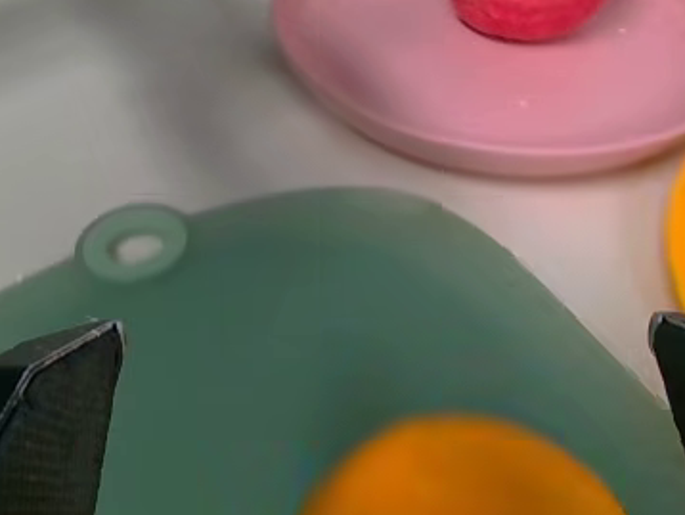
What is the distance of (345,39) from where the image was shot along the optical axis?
326mm

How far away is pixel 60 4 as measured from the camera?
357 mm

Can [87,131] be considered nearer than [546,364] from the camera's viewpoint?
No

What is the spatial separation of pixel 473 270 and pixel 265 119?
109mm

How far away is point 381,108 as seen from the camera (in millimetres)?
297

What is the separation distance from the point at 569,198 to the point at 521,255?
33mm

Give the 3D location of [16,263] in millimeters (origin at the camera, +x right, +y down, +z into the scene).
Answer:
(-111, 2, 251)

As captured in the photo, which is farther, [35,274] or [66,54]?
[66,54]

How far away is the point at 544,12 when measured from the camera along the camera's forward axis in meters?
0.31

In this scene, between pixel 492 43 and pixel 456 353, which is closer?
pixel 456 353

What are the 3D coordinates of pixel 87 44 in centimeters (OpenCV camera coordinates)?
(-11.5, -9.5, 33.7)

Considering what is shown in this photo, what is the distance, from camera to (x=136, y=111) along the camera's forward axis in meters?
0.31

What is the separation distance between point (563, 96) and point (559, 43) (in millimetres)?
37

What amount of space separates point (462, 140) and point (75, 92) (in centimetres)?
16.4

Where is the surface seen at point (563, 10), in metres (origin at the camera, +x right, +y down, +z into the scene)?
(0.088, -0.099, 0.310)

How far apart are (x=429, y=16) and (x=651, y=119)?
0.11 meters

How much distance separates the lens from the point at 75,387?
8.1 cm

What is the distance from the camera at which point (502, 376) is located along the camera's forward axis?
21.8 centimetres

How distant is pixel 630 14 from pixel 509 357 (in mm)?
189

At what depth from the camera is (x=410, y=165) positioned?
0.28 metres

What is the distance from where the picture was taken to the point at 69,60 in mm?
329
